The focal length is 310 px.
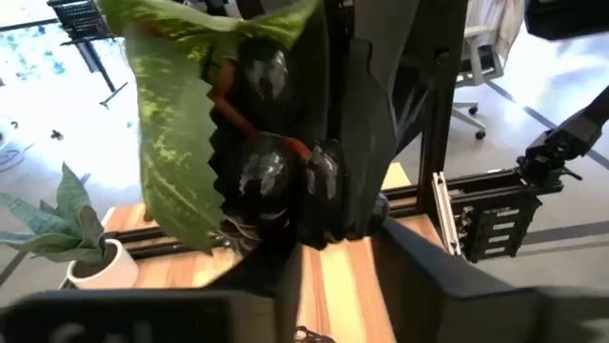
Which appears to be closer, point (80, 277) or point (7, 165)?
point (80, 277)

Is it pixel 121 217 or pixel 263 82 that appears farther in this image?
pixel 121 217

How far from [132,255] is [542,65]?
388.0 centimetres

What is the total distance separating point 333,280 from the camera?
549 mm

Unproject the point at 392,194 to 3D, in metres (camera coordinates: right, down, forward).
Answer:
(0.186, 0.044, 0.674)

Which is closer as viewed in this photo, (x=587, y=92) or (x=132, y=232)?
(x=132, y=232)

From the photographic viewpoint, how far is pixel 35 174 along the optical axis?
2.798 meters

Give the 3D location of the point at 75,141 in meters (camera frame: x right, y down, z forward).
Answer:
(-2.495, -0.356, 3.281)

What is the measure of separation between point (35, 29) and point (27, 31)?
0.126 m

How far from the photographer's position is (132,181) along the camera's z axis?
246.3cm

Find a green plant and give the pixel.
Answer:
(77, 229)

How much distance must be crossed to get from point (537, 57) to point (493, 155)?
200.6cm

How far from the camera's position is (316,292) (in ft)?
1.754

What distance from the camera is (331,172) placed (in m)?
0.075

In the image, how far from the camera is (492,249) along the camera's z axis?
70.8cm

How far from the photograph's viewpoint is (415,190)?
2.189 feet

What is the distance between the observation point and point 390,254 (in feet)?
0.268

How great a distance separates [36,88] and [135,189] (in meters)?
3.432
